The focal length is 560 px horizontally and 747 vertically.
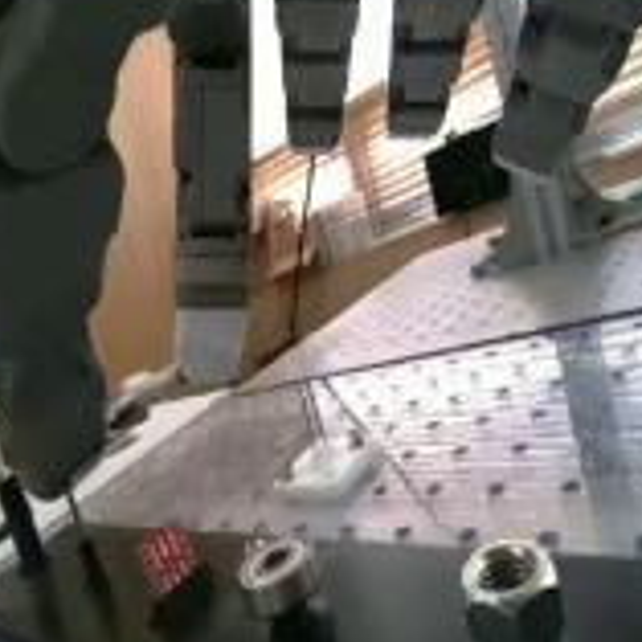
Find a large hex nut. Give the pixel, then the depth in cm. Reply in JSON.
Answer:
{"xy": [517, 594], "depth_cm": 11.1}

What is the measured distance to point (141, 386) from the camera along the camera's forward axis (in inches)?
105.10

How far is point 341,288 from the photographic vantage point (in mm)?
3189

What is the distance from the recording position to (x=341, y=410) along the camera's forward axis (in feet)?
1.142

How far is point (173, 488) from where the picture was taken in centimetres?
34.3

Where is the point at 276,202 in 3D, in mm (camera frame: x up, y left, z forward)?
(557, 286, 3500)

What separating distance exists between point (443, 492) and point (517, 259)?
13.05 inches

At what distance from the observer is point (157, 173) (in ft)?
10.693

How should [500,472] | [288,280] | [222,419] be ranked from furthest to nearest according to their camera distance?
1. [288,280]
2. [222,419]
3. [500,472]

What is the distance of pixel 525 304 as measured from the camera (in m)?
0.391

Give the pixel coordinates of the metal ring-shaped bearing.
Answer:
(280, 578)

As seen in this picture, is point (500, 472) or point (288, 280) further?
point (288, 280)

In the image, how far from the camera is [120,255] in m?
2.978

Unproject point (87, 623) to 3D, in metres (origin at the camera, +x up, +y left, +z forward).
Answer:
(-0.090, 0.092, 0.214)

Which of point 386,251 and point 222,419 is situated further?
point 386,251

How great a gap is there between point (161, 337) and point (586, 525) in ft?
10.198

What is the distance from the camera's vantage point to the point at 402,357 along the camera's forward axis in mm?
399

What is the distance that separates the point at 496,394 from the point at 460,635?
0.491 ft

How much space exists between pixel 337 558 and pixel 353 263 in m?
2.932
